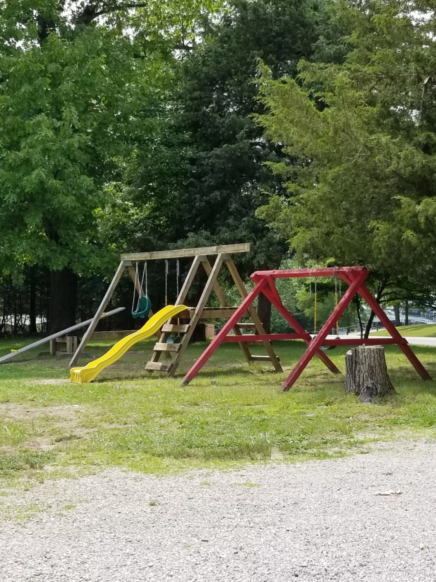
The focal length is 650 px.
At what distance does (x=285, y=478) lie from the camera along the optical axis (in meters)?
4.83

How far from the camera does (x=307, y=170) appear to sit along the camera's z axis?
11836 millimetres

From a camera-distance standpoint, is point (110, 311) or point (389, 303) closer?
point (110, 311)

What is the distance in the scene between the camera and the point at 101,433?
6.61 metres

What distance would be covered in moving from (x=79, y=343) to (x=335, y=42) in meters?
12.5

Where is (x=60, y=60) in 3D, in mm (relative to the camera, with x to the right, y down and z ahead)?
(-4336, -6351, 17938)

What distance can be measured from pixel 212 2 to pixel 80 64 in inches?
384

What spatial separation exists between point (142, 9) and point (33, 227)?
12.8m

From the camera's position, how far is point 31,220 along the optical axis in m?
16.6

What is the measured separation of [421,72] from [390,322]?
407 centimetres

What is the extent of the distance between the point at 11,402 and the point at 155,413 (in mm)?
2514

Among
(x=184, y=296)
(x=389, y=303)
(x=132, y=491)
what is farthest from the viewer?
(x=389, y=303)

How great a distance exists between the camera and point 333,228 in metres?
10.6

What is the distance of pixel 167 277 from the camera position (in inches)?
833

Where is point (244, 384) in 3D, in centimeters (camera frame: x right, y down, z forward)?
(43, 156, 1083)

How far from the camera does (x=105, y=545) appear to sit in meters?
3.49

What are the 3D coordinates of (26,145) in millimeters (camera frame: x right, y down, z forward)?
(-4845, -3680, 16438)

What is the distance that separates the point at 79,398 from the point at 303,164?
10079 mm

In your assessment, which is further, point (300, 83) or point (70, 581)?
point (300, 83)

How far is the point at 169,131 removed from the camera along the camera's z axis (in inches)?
853

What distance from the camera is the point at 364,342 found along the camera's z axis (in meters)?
10.5

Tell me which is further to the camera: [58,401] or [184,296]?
[184,296]

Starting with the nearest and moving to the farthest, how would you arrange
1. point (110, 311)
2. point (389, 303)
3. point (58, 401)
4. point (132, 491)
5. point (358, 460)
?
point (132, 491), point (358, 460), point (58, 401), point (110, 311), point (389, 303)
